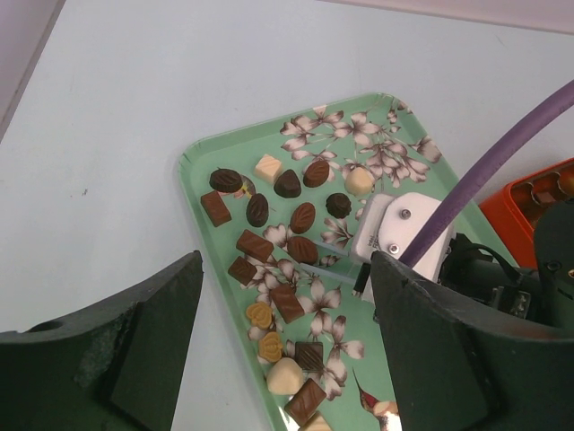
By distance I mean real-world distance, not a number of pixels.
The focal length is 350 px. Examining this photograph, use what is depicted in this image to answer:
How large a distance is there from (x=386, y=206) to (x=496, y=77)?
48.4cm

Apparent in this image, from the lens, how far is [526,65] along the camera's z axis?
1.830 ft

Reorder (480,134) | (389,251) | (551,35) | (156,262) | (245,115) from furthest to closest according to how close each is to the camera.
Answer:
(551,35)
(480,134)
(245,115)
(156,262)
(389,251)

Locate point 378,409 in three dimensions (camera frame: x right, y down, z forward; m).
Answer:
(0.081, 0.175, 0.318)

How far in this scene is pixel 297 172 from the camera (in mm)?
412

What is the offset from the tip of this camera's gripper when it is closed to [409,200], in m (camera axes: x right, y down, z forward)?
(0.066, -0.027, 0.038)

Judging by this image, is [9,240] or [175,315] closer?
[175,315]

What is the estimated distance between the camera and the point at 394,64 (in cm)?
51.9

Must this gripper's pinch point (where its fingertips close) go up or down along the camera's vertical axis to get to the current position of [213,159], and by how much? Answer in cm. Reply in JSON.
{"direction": "up", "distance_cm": 8.6}

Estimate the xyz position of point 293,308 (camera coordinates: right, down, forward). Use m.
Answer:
(0.003, 0.086, 0.336)

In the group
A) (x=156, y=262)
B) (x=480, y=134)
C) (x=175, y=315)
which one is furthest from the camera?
(x=480, y=134)

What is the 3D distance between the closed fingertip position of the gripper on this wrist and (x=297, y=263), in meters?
0.22

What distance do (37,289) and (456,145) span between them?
0.51m

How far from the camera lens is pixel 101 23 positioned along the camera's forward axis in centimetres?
48.0

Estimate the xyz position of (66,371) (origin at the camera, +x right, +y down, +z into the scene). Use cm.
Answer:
(-3.8, 2.6, 6.0)

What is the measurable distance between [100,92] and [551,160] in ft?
1.97

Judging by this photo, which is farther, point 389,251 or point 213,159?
point 213,159

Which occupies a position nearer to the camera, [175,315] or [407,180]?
[175,315]

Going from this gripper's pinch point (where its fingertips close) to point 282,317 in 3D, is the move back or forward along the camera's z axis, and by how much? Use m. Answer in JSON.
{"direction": "forward", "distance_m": 0.191}

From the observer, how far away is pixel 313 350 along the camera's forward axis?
326 millimetres

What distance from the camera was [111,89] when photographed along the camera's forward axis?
1.425 feet

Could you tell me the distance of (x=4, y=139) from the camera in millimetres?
388

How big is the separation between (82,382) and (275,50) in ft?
1.68

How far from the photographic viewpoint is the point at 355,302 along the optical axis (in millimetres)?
356

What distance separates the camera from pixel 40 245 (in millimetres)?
345

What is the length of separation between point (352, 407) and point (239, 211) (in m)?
0.22

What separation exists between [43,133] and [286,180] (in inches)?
11.18
